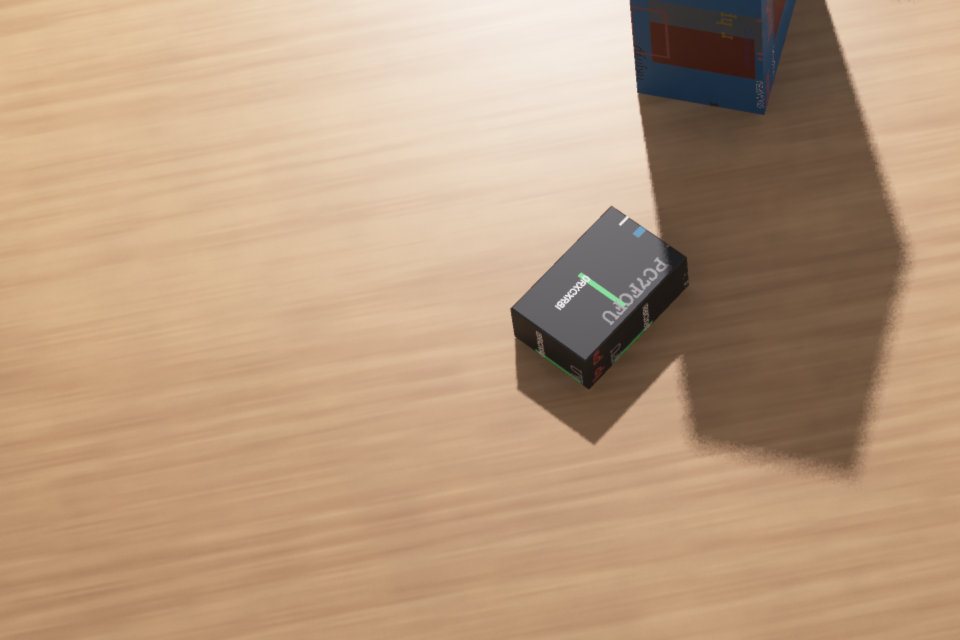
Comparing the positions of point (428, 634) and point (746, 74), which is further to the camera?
point (746, 74)

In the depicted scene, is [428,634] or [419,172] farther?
[419,172]

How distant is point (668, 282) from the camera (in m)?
1.544

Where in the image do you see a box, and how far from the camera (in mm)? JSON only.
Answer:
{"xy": [600, 297], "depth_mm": 1536}

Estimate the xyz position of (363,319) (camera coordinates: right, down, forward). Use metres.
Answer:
(-0.055, 0.000, 1.573)

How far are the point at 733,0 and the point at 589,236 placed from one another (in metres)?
0.128

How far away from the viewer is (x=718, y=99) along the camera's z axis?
1.609 meters

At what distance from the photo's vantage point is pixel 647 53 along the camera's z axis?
1592 mm

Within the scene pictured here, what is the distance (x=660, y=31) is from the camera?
5.162ft

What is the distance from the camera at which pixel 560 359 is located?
1.539 m

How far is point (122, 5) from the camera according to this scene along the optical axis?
1679 mm

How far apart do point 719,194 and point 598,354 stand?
116mm

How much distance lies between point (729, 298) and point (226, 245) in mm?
243

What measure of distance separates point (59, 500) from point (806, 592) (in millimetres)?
345

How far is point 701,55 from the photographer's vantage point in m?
1.581

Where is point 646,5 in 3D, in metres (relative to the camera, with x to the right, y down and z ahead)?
(0.078, -0.147, 1.558)

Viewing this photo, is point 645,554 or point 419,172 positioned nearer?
point 645,554

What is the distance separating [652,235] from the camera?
155.1cm
